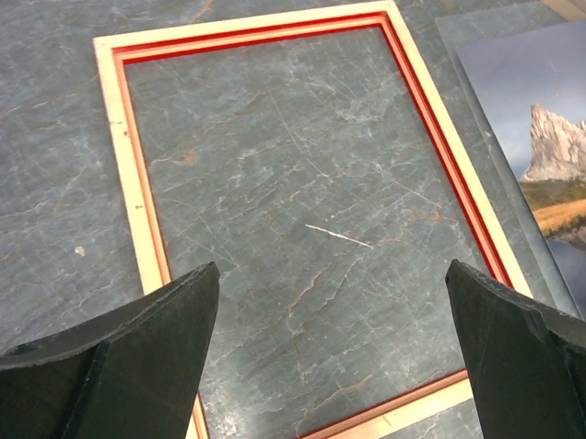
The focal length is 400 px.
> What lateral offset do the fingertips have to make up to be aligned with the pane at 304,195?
Probably 3.2 centimetres to the left.
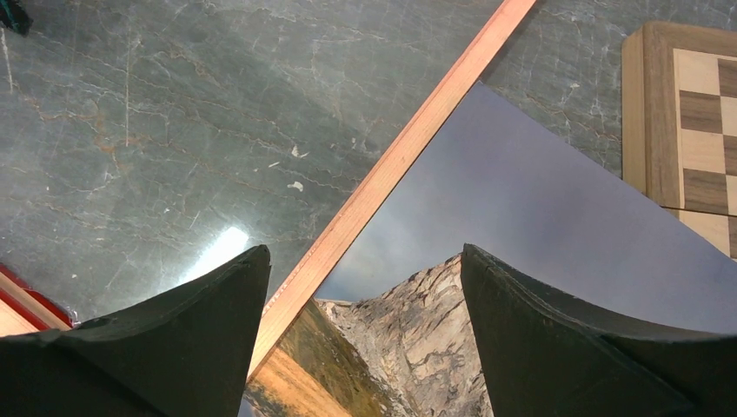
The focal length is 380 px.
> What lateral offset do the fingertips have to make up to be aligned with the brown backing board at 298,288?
Probably 4.1 centimetres to the left.
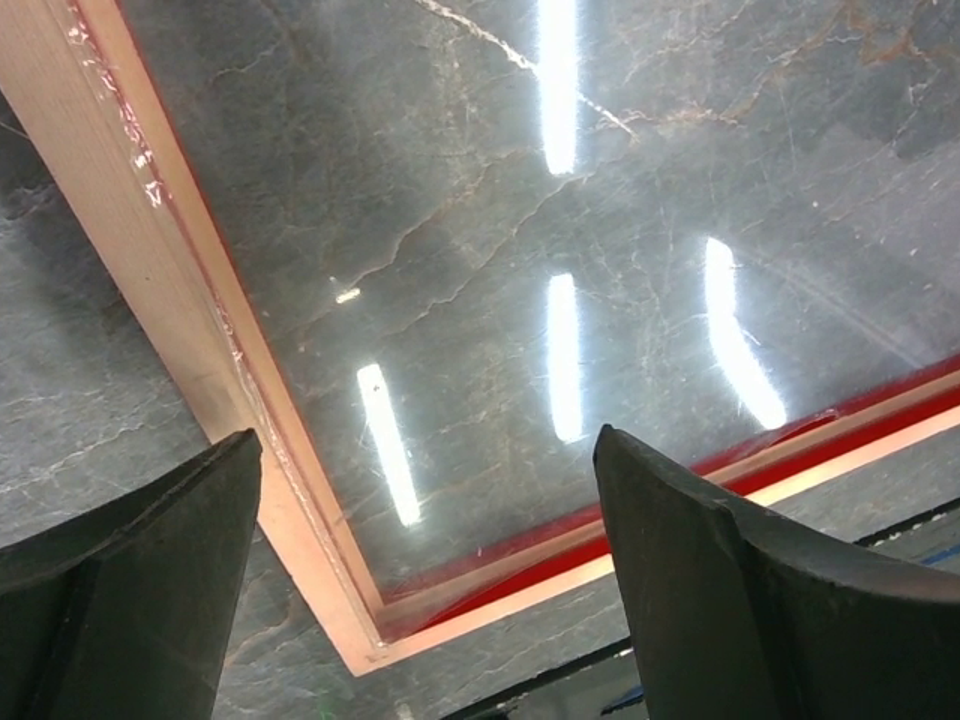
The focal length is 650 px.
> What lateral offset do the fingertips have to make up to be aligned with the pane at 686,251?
Probably 7.7 centimetres to the right.
